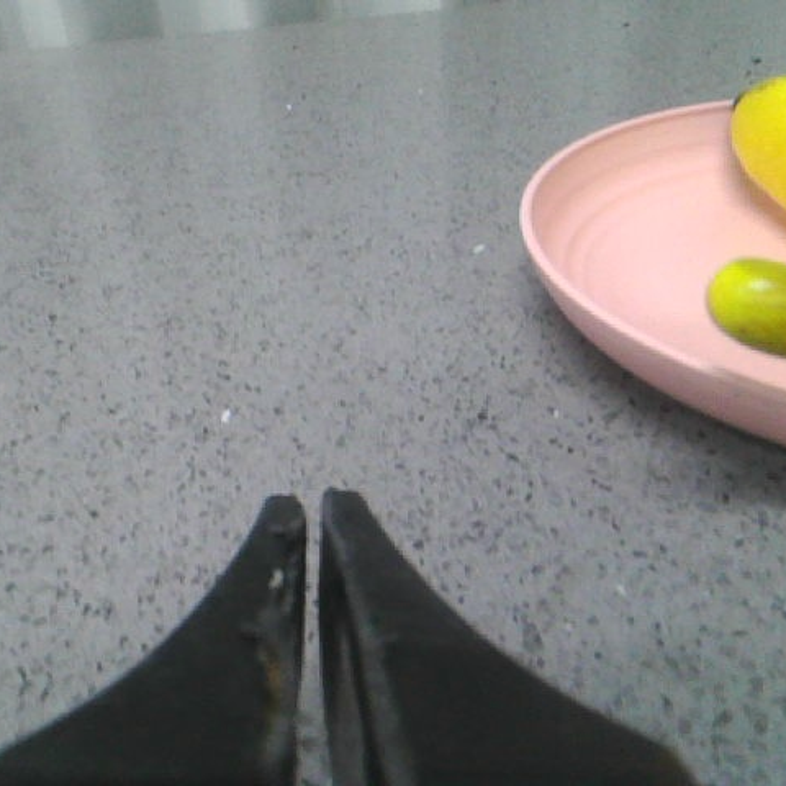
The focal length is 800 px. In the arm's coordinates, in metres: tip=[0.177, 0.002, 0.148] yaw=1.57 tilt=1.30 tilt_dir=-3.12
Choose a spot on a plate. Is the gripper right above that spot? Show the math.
Plate: pixel (601, 230)
Going straight down, the gripper lands at: (313, 748)
Offset right in the picture ~ 0.098 m
Offset up in the picture ~ 0.171 m
Picture right, in the arm's axes = (cos(yaw), sin(yaw)) = (cos(1.57), sin(1.57)) = (0.001, 1.000)
Picture up, in the arm's axes = (-sin(yaw), cos(yaw)) = (-1.000, 0.001)
Move = offset right * picture right + offset up * picture up = 0.098 * (0.001, 1.000) + 0.171 * (-1.000, 0.001) = (-0.171, 0.098) m
Goal = tip + move = (0.177, 0.002) + (-0.171, 0.098) = (0.006, 0.100) m
Length of the move = sqrt((-0.171)**2 + 0.098**2) = 0.197 m
Lined up (within 0.02 m)? 0.197 >= 0.02, so no
